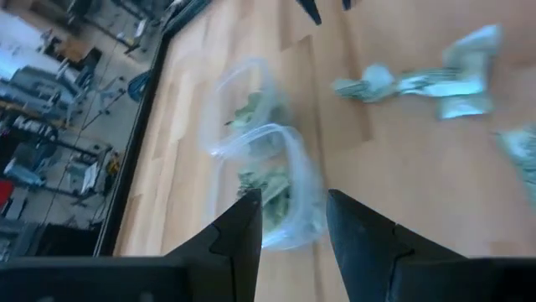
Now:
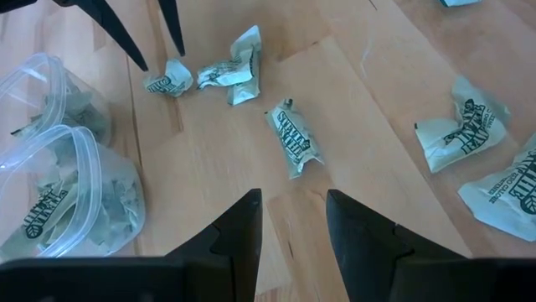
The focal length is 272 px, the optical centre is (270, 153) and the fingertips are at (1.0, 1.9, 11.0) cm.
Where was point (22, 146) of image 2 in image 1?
[238, 138]
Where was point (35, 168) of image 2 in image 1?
[239, 157]
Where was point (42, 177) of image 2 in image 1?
[245, 166]
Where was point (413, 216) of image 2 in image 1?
out of view
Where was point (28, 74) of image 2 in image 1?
[236, 73]
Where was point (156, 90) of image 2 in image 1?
[347, 94]
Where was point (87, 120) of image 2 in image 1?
[275, 116]
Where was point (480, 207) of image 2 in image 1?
out of view
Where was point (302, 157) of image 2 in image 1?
out of view
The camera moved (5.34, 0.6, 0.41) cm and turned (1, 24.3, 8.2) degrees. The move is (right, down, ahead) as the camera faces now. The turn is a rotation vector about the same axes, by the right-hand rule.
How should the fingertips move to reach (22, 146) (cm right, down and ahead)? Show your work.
Match in image 1: (238, 138)
Lens distortion: small
Corrected for the turn = (238, 138) rotated by (-1, -24.3, -8.2) degrees = (105, 156)
Parallax in x = 105 − 22 = 83 px
Pixels from centre = 105 − 270 = -165 px
Depth = (focal length × move right − pixels from centre × move ahead) ÷ parallax = (272 × 5.34 − (-165) × 0.41) ÷ 83 = (1452.48 − (-67.65)) ÷ 83 = 1520.13 ÷ 83 = 18.3 cm
Right of the camera ≈ -16.9 cm
Down from the camera ≈ -0.5 cm
Offset = (right, down, depth) − fingertips = (-16.9, -0.5, 18.3) − (1.0, 1.9, 11.0) = (-17.9, -2.4, 7.3) cm
Is that point where the fingertips would close? no
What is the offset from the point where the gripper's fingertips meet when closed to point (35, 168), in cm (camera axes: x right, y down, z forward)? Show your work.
Match in image 1: (239, 157)
Lens distortion: small
Corrected for the turn = (239, 157) rotated by (-1, -24.3, -8.2) degrees = (110, 177)
Parallax in x = 110 − 35 = 75 px
Pixels from centre = 110 − 270 = -160 px
Depth = (focal length × move right − pixels from centre × move ahead) ÷ parallax = (272 × 5.34 − (-160) × 0.41) ÷ 75 = (1452.48 − (-65.6)) ÷ 75 = 1518.08 ÷ 75 = 20.2 cm
Right of the camera ≈ -17.7 cm
Down from the camera ≈ 1.1 cm
Offset = (right, down, depth) − fingertips = (-17.7, 1.1, 20.2) − (1.0, 1.9, 11.0) = (-18.7, -0.8, 9.2) cm
Is that point where the fingertips would close? no
